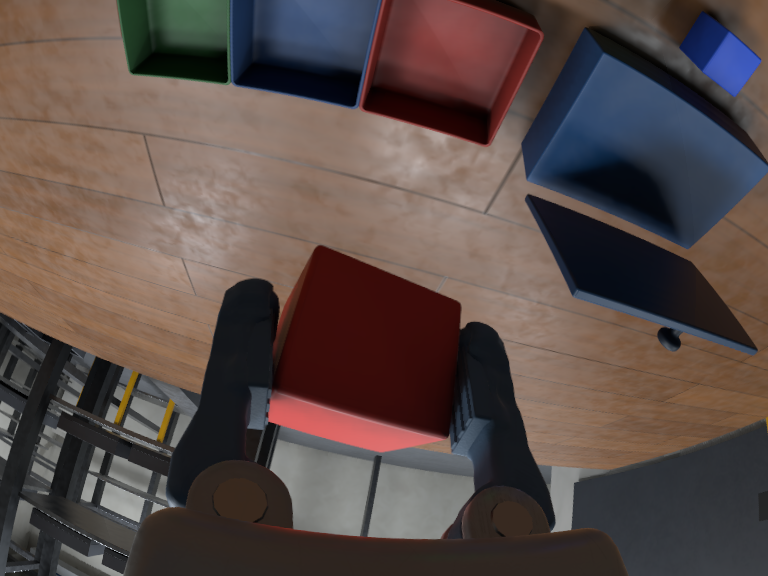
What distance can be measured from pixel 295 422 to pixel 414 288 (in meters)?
0.055

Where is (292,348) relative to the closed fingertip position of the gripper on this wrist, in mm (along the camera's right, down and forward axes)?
(-17, 1, -28)

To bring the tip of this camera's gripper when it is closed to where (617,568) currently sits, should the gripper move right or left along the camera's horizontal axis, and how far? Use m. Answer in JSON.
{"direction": "right", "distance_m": 0.042}

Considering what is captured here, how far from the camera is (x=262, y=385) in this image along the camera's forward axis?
81 millimetres

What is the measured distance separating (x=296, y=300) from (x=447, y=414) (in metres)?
0.052

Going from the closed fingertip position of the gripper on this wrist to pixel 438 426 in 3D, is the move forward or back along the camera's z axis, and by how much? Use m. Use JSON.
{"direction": "back", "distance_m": 0.020}

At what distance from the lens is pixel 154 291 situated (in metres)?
0.795

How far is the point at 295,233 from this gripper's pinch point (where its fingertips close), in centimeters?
45.1

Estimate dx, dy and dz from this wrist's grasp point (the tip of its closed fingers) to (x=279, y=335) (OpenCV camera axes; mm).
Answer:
(-26, 1, -5)

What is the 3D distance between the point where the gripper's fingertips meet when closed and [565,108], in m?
0.264

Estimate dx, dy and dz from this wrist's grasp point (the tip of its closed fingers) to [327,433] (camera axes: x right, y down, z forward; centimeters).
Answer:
(-1.2, 3.3, -0.1)

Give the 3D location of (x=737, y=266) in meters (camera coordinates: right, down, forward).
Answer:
(0.523, -0.032, 0.423)

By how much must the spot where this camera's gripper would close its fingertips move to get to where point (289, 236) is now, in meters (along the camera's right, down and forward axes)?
(-0.130, -0.088, 0.434)

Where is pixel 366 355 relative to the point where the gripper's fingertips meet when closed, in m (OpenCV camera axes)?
(0.001, 0.004, -0.020)

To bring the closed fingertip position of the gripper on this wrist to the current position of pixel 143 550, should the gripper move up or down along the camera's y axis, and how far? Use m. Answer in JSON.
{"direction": "down", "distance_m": 0.016}

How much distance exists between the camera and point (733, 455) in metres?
1.468

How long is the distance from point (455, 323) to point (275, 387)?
0.190 feet

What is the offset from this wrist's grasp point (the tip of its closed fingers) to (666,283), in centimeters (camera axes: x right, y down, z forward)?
(23.5, -1.7, 14.4)

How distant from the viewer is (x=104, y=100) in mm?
374

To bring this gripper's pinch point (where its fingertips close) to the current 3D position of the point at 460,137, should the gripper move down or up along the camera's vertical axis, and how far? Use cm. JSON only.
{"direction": "up", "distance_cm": 14.5}
